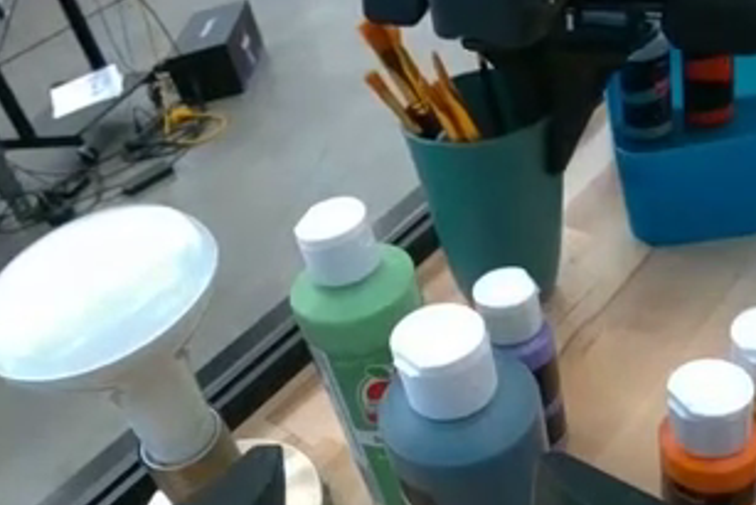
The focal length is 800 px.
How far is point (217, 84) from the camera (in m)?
3.190
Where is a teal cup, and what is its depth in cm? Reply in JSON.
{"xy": [491, 185], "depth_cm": 39.6}
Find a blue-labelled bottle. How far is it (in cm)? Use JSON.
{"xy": [464, 410], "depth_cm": 22.5}
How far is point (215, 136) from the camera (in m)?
2.954
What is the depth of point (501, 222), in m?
0.413
